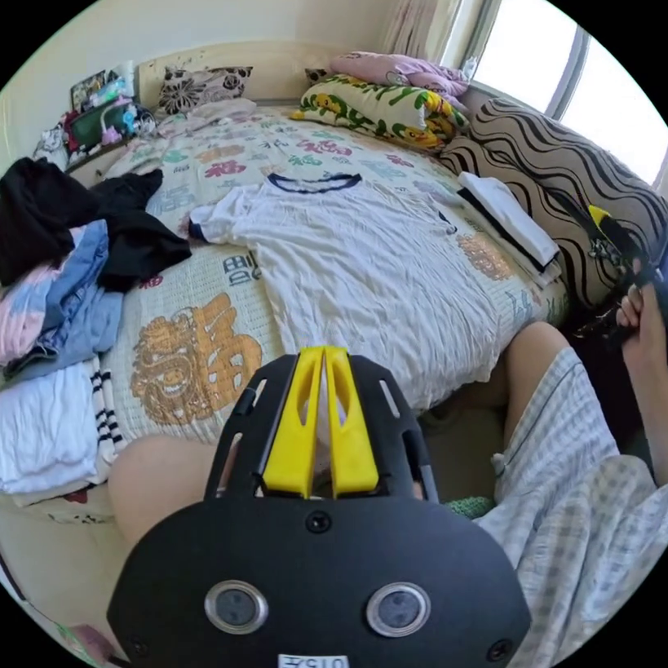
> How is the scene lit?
Bright daylight from the window.
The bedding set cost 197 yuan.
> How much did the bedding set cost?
The bedding set cost 197 yuan.
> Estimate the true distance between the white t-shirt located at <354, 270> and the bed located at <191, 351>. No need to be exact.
12 inches.
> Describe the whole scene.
A white short-sleeved shirt with dark trim is spread out on a bed, with piles of clothing on either side. Pillows and bedding lie at the far end near a bright window. A black gripper with yellow jaws is in the foreground, and a person's bare legs and checked clothing are visible beside the bed.
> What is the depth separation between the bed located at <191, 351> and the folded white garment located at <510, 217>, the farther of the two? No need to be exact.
11 inches.
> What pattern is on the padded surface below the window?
It has dark wavy lines on a beige background.
